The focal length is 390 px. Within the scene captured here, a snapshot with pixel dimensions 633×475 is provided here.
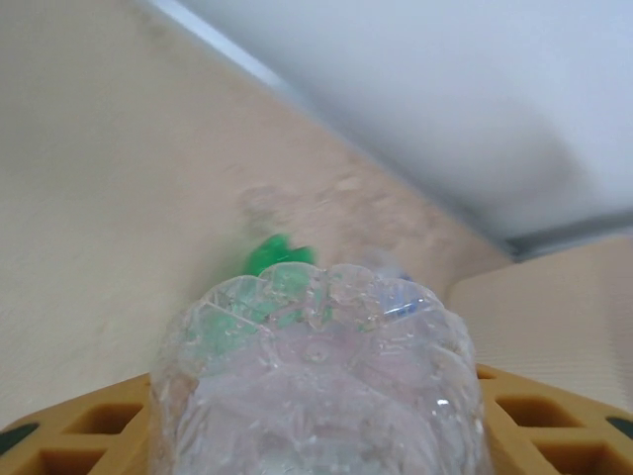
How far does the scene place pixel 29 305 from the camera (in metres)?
0.24

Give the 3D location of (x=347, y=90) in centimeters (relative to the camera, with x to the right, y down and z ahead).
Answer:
(5.1, -21.0, 56.0)

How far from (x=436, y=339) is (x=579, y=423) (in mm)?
25

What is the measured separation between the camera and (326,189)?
1.512ft

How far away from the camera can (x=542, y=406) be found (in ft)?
0.23

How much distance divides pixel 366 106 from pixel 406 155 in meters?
0.14

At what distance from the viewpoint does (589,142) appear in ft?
1.97

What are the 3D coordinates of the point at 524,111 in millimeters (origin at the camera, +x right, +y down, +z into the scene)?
(311, -181, 560)

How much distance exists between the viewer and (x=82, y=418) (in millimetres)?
68

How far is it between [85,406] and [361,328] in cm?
5.3

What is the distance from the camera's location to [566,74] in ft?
1.63

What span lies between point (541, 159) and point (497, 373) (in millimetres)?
685

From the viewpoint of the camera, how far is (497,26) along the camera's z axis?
44.9 centimetres

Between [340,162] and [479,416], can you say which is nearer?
[479,416]

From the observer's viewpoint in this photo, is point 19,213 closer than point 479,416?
No

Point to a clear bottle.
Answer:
(316, 396)

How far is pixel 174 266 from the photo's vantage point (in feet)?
1.01

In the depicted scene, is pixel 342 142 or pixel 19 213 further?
pixel 342 142
